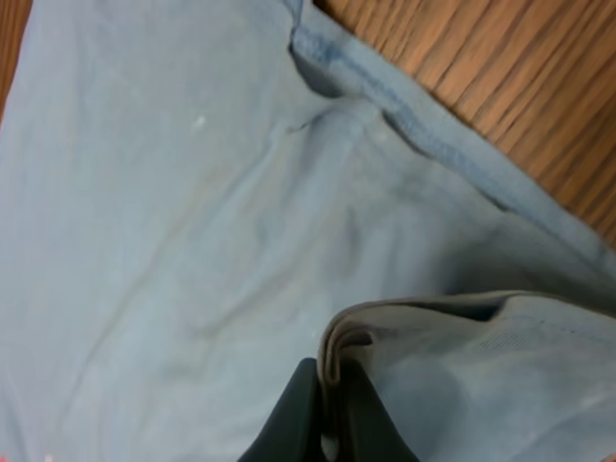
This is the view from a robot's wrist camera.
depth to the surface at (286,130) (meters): 0.183
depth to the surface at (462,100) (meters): 0.151
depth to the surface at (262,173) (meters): 0.194
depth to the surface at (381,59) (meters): 0.159
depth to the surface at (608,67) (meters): 0.128
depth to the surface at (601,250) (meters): 0.140
